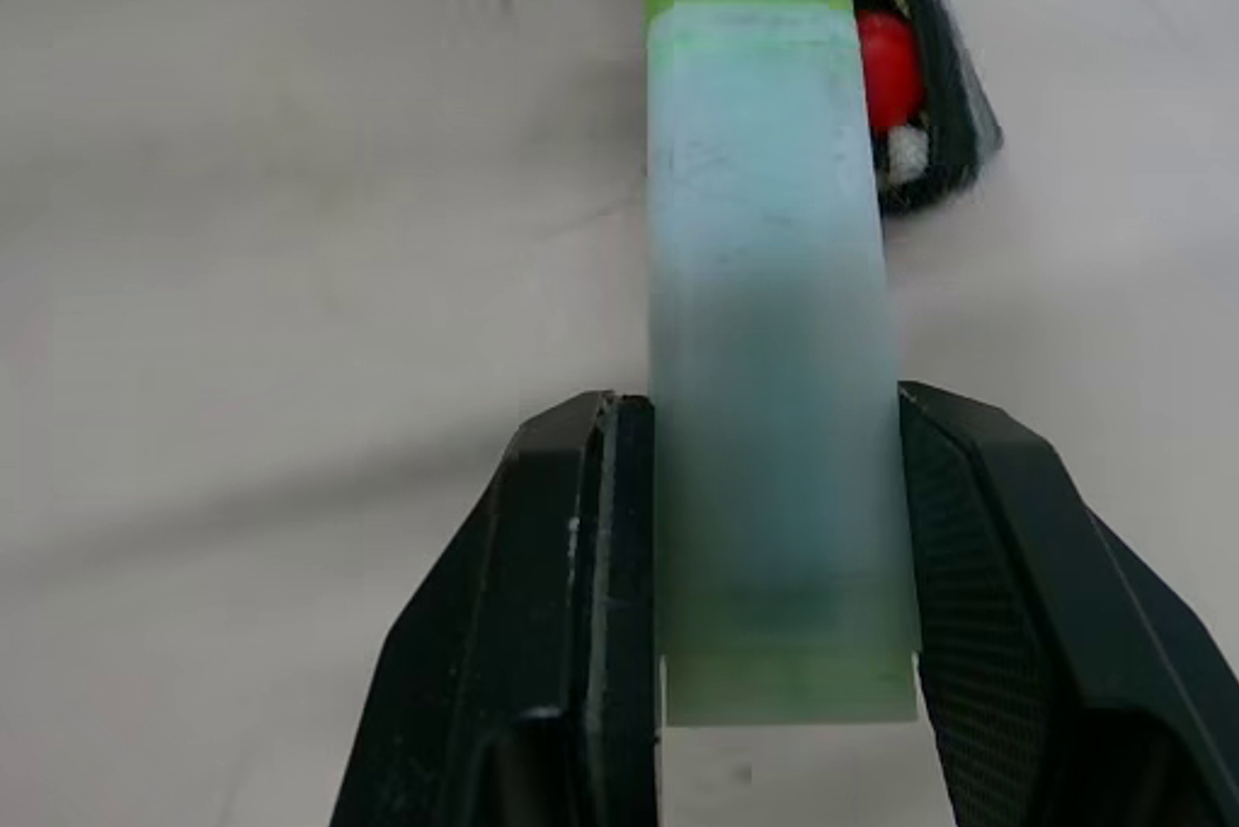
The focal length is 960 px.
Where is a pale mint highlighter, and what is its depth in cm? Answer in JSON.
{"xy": [784, 539], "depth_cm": 8.5}
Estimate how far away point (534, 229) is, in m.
0.20
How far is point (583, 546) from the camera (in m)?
0.07
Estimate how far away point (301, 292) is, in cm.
18.5
